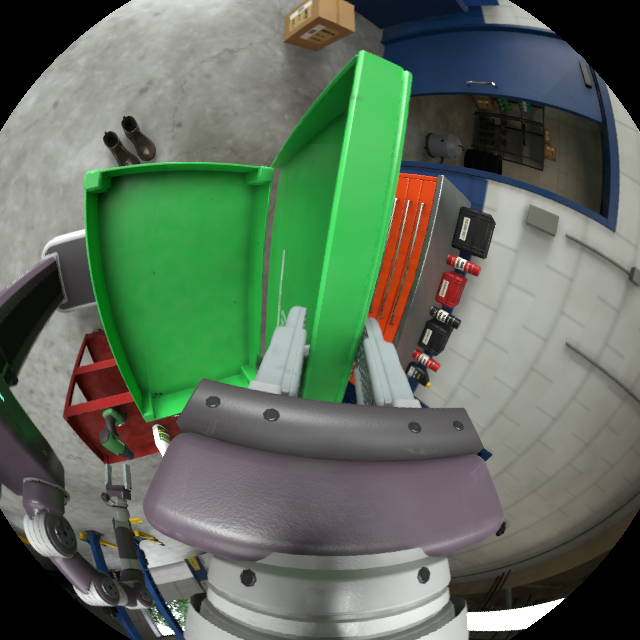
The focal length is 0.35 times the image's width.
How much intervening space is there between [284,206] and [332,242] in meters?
0.32

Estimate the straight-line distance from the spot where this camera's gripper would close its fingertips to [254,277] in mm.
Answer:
513

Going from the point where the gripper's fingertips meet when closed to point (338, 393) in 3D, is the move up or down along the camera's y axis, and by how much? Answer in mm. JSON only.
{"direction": "down", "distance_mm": 46}

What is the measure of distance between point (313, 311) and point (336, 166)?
12.9cm

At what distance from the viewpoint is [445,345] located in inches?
52.69

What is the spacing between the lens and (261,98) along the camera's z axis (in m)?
0.92

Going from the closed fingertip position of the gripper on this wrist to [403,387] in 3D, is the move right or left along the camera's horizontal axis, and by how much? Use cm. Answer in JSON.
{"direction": "right", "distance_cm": 2.8}

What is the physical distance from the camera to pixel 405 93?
6.5cm

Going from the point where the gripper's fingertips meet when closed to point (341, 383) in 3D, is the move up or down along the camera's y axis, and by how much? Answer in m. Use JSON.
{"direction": "down", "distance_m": 0.037}

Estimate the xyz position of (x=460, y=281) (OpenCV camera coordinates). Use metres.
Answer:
(0.784, -0.215, 1.068)

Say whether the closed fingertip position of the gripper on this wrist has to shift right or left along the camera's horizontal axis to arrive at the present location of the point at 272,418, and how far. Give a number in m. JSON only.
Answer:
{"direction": "left", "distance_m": 0.021}

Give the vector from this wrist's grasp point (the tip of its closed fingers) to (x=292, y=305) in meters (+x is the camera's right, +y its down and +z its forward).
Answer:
(-0.044, -0.026, 0.140)

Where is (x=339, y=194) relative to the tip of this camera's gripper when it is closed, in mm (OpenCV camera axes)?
(1, -62, -65)

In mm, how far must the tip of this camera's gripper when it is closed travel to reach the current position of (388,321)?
1099

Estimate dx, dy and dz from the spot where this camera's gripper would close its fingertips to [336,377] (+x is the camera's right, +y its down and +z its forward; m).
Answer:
(0.003, 0.031, -0.009)

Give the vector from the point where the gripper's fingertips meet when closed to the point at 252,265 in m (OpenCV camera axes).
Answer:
(-0.201, -0.163, 0.456)

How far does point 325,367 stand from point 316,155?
8.29 inches

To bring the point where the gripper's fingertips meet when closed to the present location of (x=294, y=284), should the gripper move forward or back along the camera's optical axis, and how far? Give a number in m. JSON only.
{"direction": "forward", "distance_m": 0.128}

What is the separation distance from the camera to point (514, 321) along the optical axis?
1029 millimetres

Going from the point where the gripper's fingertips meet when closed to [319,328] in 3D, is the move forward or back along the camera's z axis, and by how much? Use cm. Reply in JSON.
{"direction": "back", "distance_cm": 3.3}
